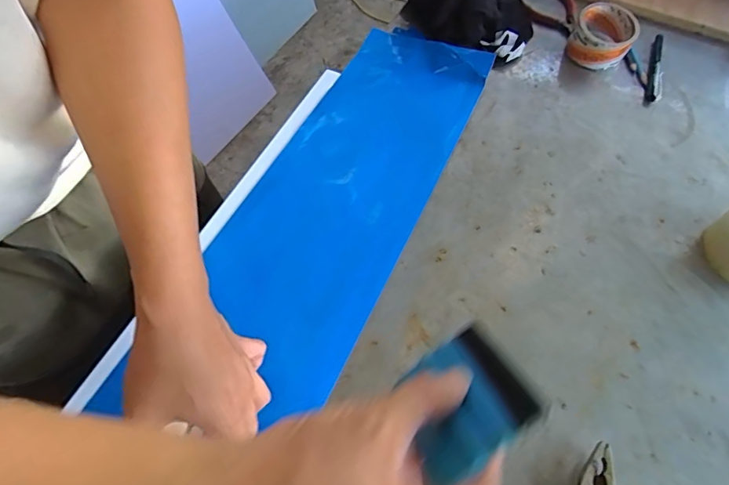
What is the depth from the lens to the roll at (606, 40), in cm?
68.7
